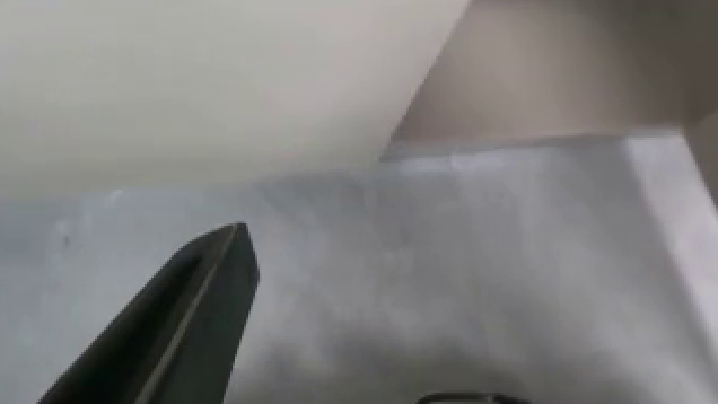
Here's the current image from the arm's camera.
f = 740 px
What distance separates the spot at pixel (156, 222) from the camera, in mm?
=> around 769mm
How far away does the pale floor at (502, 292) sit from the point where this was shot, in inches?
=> around 31.8in
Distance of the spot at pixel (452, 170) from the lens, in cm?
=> around 83.3cm
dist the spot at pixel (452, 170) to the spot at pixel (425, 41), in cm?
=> around 37.8cm
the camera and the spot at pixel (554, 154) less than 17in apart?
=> no
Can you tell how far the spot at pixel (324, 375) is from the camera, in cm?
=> around 75.5cm
